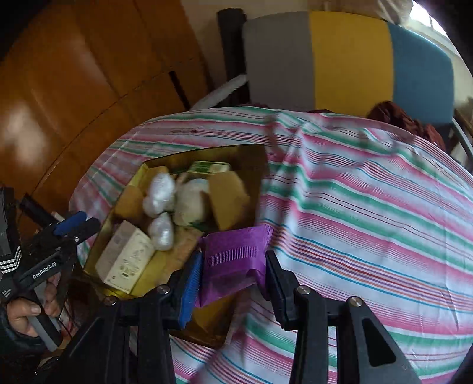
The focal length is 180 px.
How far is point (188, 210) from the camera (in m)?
0.256
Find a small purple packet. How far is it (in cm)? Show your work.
Position in the image: (233, 255)
Edges: (203, 263), (265, 268)
Apparent size = sqrt((265 - 203)^2 + (268 - 263)^2) = 62 px
Physical size ≈ 3.8 cm
Distance from the camera = focal length * physical size / apparent size = 180 * 3.8 / 62 = 11.0 cm
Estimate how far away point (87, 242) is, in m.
0.348
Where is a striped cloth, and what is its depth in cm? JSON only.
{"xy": [368, 209], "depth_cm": 21.5}
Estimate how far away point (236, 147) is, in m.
0.293
